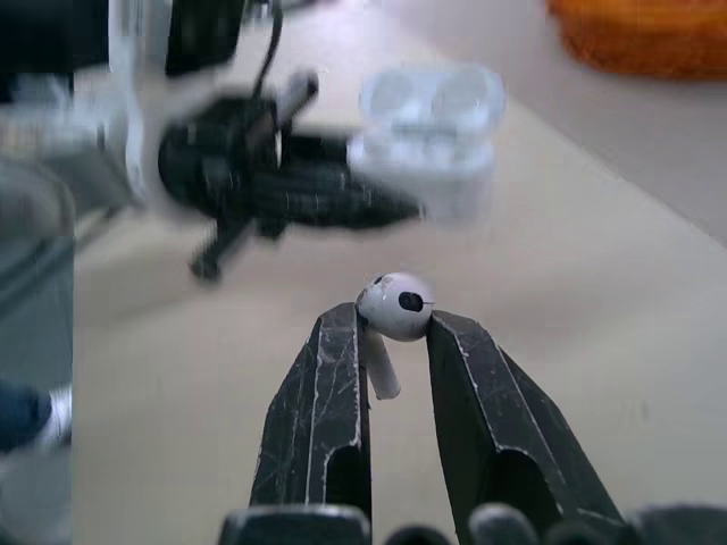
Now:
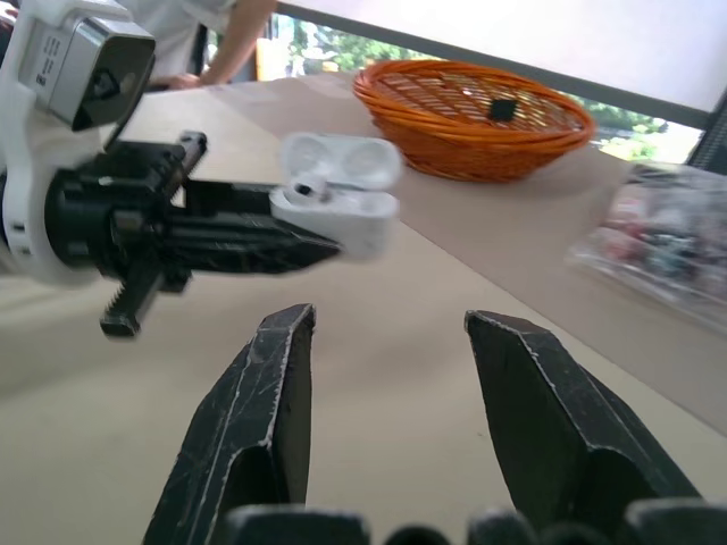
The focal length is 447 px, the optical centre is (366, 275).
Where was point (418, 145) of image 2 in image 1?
[606, 37]
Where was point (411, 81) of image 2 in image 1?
out of view
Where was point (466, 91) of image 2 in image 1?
out of view
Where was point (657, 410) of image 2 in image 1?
out of view
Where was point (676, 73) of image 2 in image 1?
out of view
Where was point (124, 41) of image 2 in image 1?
out of view
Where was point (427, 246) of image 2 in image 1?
[603, 170]
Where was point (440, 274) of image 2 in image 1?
[615, 205]
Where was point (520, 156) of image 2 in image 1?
out of view
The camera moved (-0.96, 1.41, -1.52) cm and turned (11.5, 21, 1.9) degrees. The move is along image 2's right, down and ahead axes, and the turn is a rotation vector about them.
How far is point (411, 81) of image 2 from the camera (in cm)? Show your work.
Same point in image 1: out of view, so can't triangulate
Depth ≈ 58.3 cm
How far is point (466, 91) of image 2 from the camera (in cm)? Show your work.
Same point in image 1: out of view, so can't triangulate
Depth ≈ 59.6 cm
